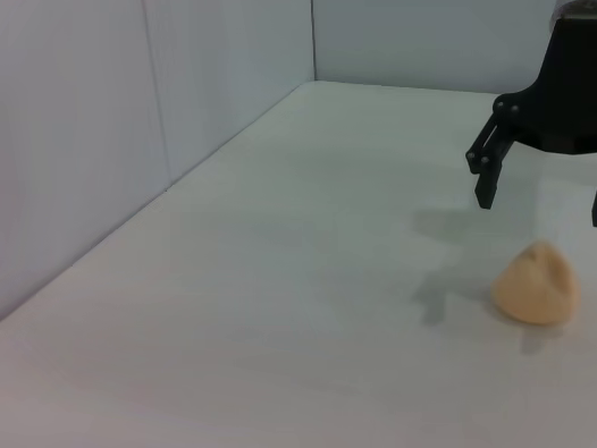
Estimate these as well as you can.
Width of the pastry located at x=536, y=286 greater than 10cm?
nope

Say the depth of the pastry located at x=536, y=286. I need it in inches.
Its depth is about 18.8in.

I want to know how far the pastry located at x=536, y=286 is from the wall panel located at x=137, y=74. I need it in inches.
Close to 15.0in.

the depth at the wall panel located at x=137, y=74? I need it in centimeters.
Approximately 61.3cm.

